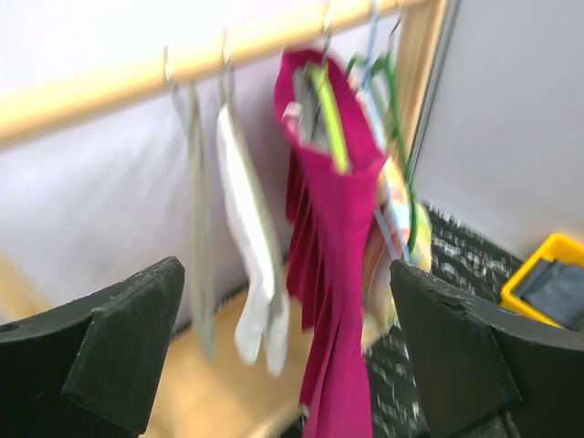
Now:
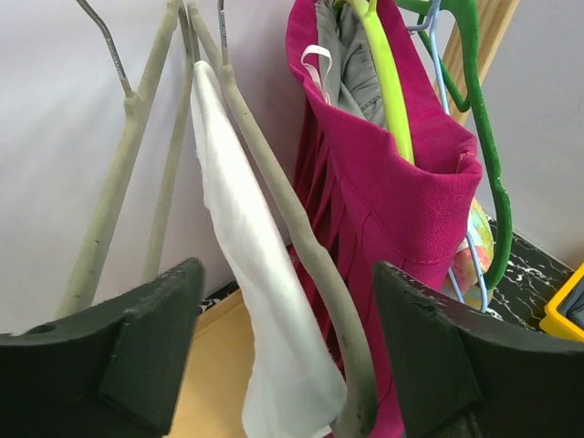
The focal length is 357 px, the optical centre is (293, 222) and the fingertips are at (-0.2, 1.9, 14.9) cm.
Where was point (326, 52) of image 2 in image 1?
[300, 108]
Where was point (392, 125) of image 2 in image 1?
[333, 152]
